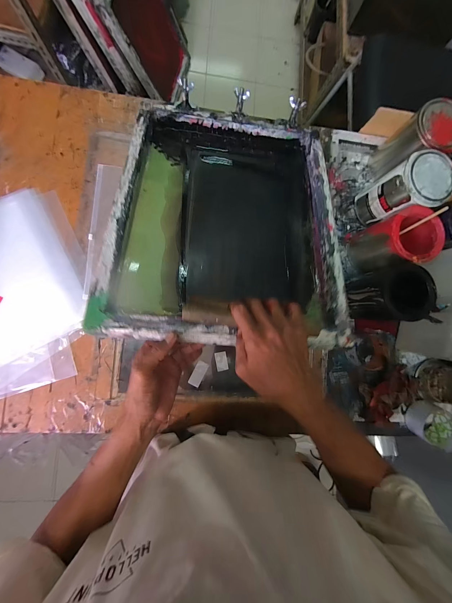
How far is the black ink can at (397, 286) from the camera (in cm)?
52.9
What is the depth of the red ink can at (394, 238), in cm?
53.4
